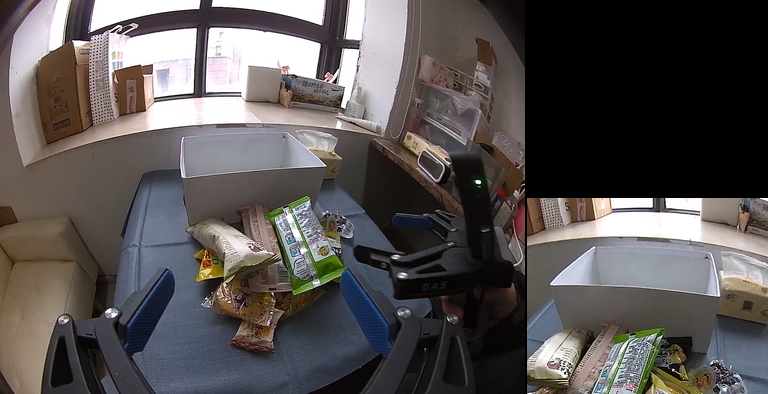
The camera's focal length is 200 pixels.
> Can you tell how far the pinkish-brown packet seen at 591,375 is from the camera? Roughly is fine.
Approx. 10 inches.
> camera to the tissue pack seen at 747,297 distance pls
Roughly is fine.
Approx. 16 inches.
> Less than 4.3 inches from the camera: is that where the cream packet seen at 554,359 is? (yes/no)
No.
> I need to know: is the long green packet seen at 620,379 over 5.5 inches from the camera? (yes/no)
Yes.
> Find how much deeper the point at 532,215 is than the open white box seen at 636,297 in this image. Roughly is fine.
Approx. 18 inches.
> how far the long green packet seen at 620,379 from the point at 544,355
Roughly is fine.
Approx. 4 inches.
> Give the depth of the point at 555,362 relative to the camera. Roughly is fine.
Approx. 9 inches.
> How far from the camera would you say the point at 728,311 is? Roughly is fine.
Approx. 17 inches.
